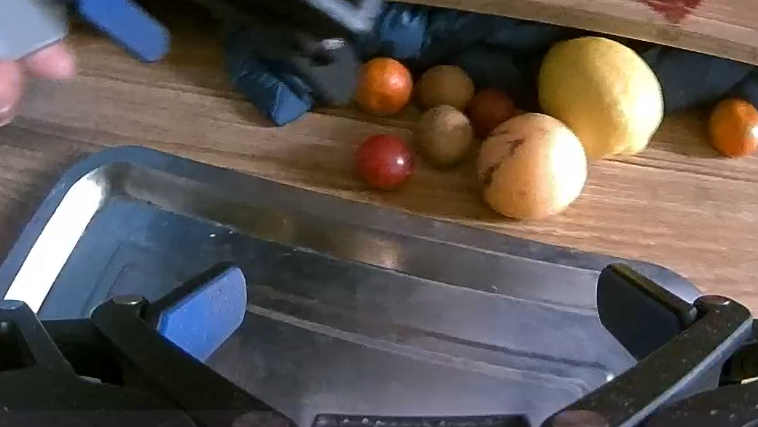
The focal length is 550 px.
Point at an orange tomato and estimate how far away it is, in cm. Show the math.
Position in the image: (384, 85)
Edge pixels: (380, 115), (390, 58)
Span in the image = sqrt((390 - 380)^2 + (115 - 58)^2) = 58 px
True span ≈ 2.9 cm
Distance = focal length * true span / span in the image = 550 * 2.9 / 58 = 27.5 cm
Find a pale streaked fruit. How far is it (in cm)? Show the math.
Position in the image: (532, 165)
Edge pixels: (478, 178), (586, 155)
Span in the image = sqrt((586 - 478)^2 + (178 - 155)^2) = 110 px
True span ≈ 4.8 cm
Distance = focal length * true span / span in the image = 550 * 4.8 / 110 = 24.0 cm
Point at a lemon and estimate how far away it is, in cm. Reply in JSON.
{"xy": [601, 95], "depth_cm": 23.4}
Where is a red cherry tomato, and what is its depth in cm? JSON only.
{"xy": [384, 161], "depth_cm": 24.1}
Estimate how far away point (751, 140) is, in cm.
25.4
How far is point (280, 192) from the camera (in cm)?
22.7
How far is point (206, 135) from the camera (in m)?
0.269
